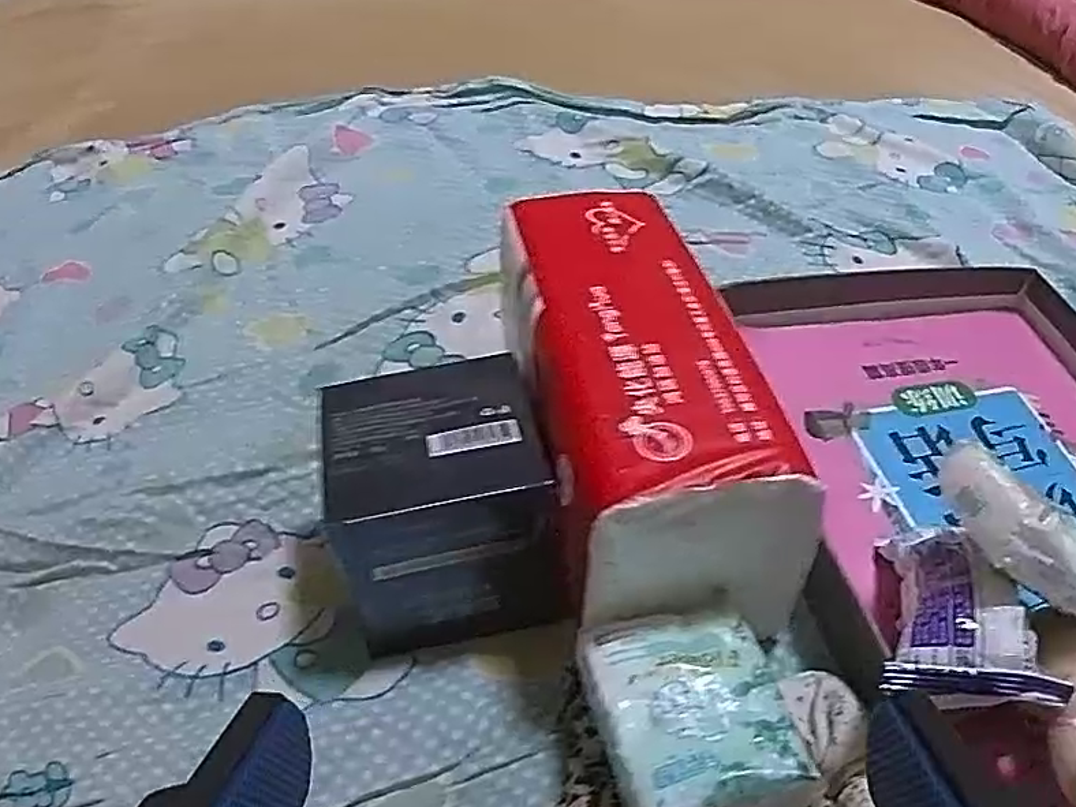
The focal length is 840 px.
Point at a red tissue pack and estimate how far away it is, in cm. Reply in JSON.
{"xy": [658, 398], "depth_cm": 25.8}
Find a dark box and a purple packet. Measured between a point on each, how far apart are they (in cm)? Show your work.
Dark box: at (440, 507), depth ≈ 25.5 cm
Purple packet: at (945, 616), depth ≈ 24.3 cm
Offset across the image ≈ 16.0 cm
Depth offset = 25.5 - 24.3 = 1.2 cm
Distance = √(offset across the image² + depth offset²) = √(16.0² + 1.2²) = 16.0 cm
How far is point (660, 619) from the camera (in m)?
0.26
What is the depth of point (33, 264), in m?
0.42
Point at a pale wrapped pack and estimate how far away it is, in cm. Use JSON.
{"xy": [1041, 534], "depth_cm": 22.9}
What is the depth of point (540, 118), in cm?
54.9
